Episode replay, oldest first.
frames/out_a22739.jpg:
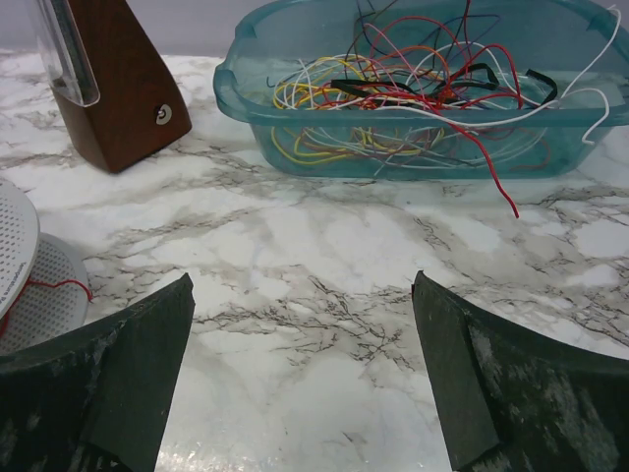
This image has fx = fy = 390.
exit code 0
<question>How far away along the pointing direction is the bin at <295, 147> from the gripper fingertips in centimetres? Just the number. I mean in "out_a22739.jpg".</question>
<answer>19.2</answer>
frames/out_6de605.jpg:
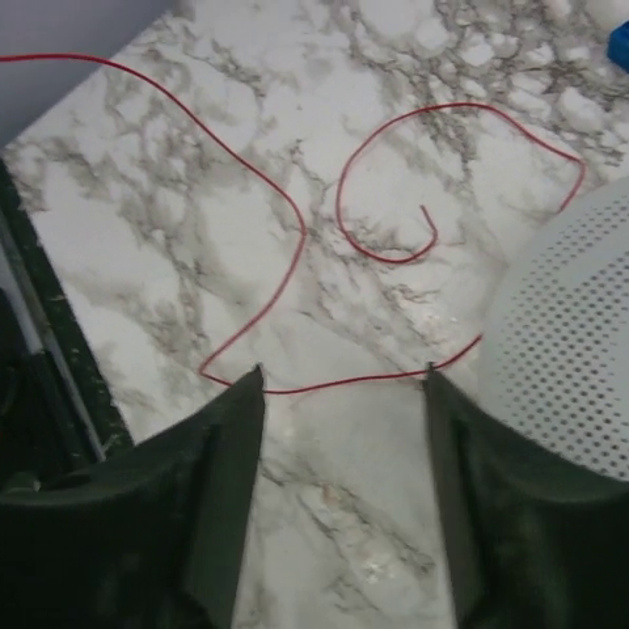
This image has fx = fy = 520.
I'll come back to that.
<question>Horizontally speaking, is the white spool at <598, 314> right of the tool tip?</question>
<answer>yes</answer>
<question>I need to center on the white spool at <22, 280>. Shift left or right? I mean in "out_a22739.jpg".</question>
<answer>left</answer>
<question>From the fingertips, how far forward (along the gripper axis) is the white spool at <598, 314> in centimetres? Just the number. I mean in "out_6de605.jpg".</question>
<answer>6.1</answer>
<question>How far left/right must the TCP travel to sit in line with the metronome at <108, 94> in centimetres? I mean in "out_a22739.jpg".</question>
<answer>left 17.9</answer>
